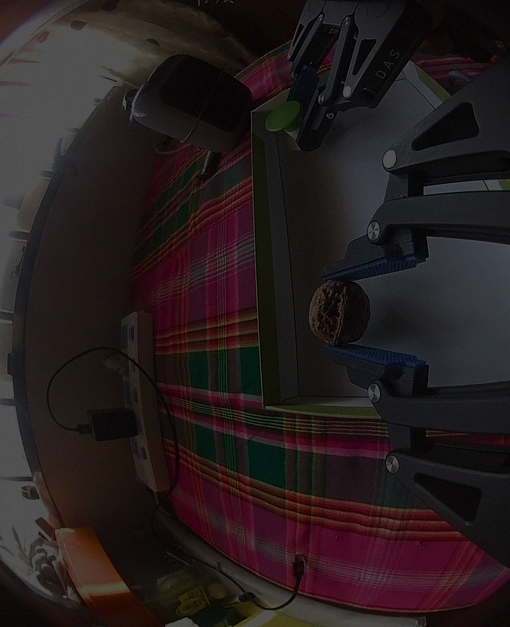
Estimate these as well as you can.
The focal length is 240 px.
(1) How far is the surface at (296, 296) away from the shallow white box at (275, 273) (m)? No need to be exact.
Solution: 0.02 m
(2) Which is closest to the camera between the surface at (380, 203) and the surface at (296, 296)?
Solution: The surface at (380, 203)
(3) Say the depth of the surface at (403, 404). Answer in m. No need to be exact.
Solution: 0.06 m
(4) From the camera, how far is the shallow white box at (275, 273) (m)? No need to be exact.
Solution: 0.15 m
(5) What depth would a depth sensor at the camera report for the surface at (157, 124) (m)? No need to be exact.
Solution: 0.17 m
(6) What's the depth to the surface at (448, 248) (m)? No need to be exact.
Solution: 0.10 m
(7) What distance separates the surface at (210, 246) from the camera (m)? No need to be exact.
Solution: 0.23 m
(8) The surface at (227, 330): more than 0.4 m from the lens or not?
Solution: No
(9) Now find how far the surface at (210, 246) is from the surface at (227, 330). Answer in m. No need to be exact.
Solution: 0.09 m
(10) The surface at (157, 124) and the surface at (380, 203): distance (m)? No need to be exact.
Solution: 0.22 m
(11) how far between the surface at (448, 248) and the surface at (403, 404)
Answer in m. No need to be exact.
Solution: 0.09 m
